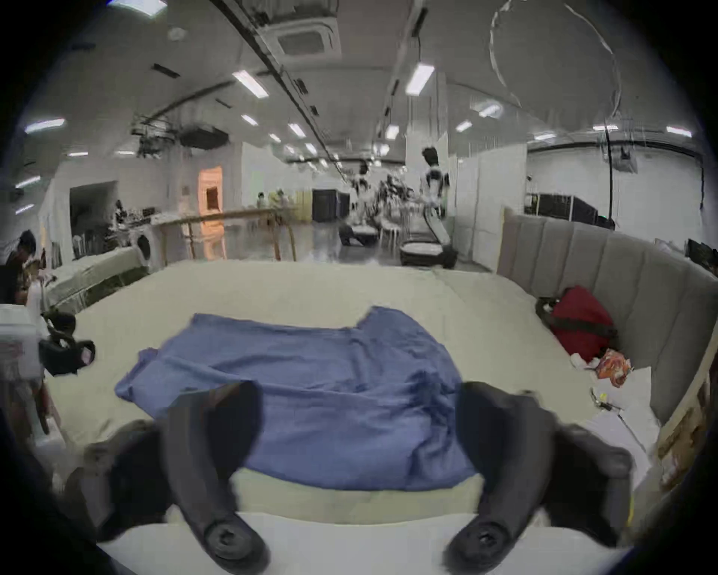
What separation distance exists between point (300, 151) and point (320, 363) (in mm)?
8814

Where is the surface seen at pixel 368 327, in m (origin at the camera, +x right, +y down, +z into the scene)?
(0.020, 0.087, 0.457)

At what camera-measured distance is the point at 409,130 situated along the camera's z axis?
4.609 m

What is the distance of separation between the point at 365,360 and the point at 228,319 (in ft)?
1.224

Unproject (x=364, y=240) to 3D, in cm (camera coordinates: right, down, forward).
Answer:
(9.3, -85.4, 373.2)

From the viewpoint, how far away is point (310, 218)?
7.806m

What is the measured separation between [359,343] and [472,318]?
36.4 centimetres

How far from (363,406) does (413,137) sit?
6.267 m

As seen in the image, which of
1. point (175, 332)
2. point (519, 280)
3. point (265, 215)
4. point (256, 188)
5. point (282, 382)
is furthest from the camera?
point (256, 188)

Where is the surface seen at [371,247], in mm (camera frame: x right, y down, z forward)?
(226, -747, 3847)

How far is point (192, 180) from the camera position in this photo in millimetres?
5399

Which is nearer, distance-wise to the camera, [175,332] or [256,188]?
[175,332]

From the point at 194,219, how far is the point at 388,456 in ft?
7.917

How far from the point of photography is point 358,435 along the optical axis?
239mm

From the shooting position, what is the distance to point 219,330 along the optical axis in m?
0.440

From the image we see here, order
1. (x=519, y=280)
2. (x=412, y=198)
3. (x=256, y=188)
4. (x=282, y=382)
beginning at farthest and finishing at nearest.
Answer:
(x=256, y=188) > (x=412, y=198) > (x=519, y=280) > (x=282, y=382)

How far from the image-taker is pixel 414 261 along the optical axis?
2402mm

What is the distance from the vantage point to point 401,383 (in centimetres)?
32.3

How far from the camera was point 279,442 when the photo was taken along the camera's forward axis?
21.8 cm

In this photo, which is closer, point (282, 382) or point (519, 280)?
point (282, 382)

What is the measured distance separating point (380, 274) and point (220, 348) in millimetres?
700

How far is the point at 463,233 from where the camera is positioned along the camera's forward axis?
3272 mm

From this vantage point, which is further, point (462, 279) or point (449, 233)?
point (449, 233)
